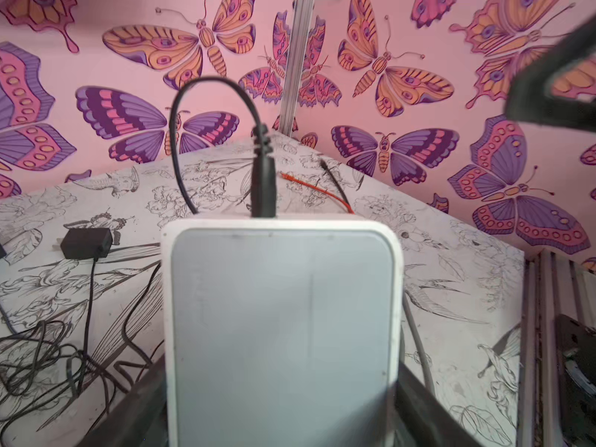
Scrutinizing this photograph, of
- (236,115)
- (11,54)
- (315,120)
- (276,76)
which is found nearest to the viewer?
(11,54)

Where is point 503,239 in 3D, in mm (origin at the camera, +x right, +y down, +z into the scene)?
(468, 33, 620)

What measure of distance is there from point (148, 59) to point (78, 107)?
15.4cm

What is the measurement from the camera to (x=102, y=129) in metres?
0.453

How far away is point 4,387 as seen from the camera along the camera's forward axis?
0.682 ft

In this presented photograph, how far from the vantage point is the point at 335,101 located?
74.4 centimetres

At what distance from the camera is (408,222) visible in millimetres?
564

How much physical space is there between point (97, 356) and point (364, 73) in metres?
0.753

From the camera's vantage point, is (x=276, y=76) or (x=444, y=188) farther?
(x=276, y=76)

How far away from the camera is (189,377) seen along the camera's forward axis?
74mm

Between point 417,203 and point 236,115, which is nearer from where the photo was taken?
point 417,203

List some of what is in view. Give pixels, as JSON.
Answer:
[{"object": "black barrel plug", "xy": [263, 186]}]

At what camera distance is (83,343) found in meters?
0.249

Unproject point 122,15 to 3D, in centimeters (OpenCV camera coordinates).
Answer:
(-30.5, -33.9, 40.5)

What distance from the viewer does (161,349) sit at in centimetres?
26.4

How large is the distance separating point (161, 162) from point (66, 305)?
14.03 inches

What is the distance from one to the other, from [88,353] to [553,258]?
2.614 feet

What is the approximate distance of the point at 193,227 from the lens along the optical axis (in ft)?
0.227
